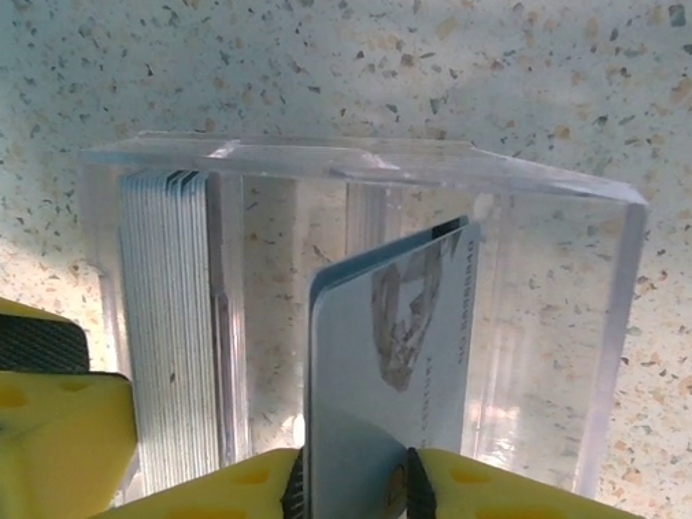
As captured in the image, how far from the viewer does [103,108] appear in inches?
6.05

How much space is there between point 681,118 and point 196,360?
117 mm

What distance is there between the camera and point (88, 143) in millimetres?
157

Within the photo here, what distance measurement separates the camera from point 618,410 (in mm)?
140

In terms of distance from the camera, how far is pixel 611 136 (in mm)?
125

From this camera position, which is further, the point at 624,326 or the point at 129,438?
the point at 624,326

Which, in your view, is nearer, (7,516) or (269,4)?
(7,516)

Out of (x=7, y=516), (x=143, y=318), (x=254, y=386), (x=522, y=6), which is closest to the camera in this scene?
(x=7, y=516)

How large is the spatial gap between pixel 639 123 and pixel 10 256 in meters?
0.19

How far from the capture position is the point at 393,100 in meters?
0.13

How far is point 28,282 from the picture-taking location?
17.5cm

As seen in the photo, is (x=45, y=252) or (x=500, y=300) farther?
(x=45, y=252)

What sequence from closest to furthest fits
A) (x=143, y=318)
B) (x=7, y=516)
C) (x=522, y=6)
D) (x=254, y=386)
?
(x=7, y=516), (x=143, y=318), (x=522, y=6), (x=254, y=386)

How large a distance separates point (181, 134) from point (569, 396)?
0.13 m

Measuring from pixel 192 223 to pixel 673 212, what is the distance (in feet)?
0.36

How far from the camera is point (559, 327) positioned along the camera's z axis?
138 millimetres

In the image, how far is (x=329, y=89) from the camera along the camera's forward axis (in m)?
0.14

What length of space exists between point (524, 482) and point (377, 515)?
0.03 m

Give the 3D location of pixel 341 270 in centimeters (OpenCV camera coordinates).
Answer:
(-0.1, 0.2, 7.5)

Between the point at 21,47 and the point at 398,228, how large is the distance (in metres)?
0.12

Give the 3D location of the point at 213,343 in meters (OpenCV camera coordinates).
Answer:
(-0.024, 0.015, 0.098)

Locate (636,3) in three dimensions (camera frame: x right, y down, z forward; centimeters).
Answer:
(6.4, -5.6, 11.7)

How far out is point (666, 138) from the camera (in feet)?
0.40
